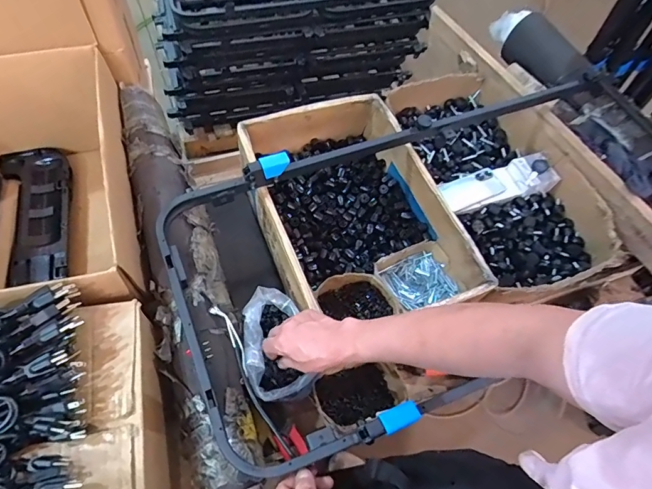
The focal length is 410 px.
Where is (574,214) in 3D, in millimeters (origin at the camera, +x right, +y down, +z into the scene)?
(553, -64, 995)

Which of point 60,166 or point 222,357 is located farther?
point 60,166

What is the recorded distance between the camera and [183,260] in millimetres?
684

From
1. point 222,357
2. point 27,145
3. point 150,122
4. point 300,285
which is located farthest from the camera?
point 27,145

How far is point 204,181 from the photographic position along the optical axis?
1.06 m

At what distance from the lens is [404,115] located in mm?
1115

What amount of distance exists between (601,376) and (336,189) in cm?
71.4

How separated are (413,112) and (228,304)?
73.6 cm

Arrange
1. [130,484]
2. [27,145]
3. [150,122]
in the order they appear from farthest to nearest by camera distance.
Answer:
[27,145] > [150,122] > [130,484]

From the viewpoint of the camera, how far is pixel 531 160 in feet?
3.34

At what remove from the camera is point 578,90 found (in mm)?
1006

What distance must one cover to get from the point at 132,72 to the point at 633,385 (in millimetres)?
1053

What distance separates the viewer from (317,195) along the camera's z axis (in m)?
0.97

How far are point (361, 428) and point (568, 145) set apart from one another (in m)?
0.79

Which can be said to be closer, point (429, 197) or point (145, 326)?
point (145, 326)

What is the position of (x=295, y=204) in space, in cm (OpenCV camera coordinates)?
(-7.3, -9.0, 93.5)

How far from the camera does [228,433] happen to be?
0.58m

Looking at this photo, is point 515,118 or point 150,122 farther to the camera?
point 515,118

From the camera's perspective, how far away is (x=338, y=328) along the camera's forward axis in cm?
59.4

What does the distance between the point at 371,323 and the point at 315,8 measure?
1.41 metres

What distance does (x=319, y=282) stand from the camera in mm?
875

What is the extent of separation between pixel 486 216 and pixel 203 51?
1200mm

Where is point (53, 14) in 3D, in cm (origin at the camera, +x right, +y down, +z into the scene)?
(-52.3, -44.0, 76.2)
